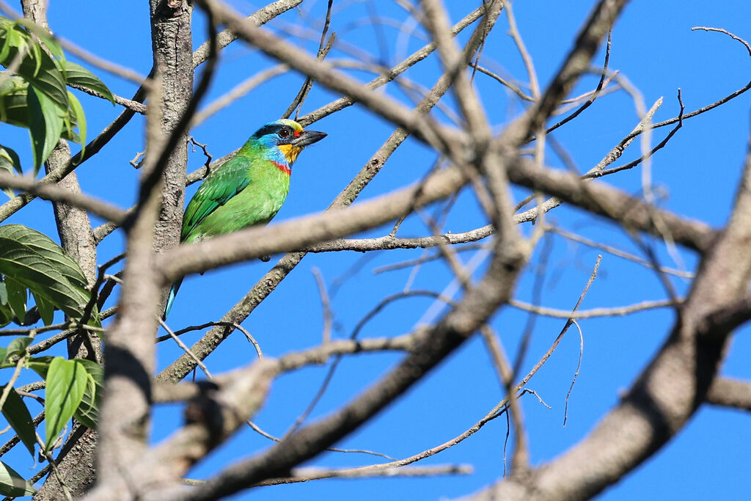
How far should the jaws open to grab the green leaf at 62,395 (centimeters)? 2.8cm
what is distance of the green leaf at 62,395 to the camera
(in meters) 0.995m
